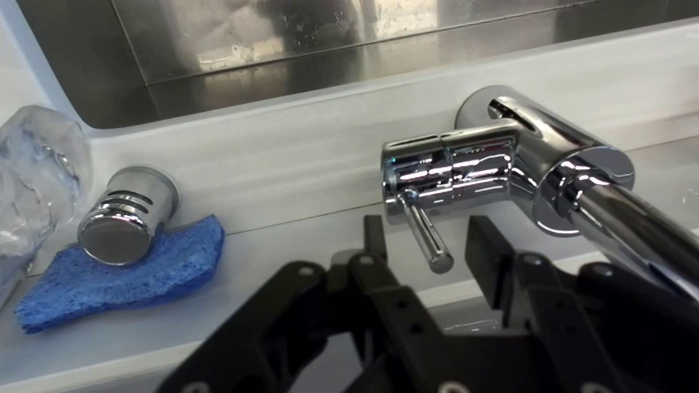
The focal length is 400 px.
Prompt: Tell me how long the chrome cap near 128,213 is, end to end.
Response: 6.7 centimeters

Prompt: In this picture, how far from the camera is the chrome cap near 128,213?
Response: 22.9 centimeters

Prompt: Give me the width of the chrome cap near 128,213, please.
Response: 3.8 centimeters

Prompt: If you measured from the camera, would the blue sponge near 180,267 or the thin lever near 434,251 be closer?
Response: the thin lever

